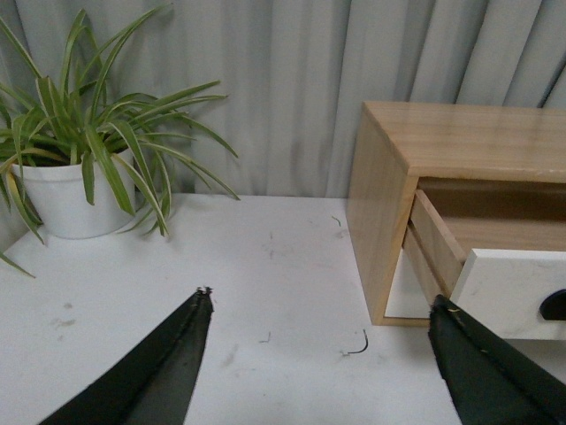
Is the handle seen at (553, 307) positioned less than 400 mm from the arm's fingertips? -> yep
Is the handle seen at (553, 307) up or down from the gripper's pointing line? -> down
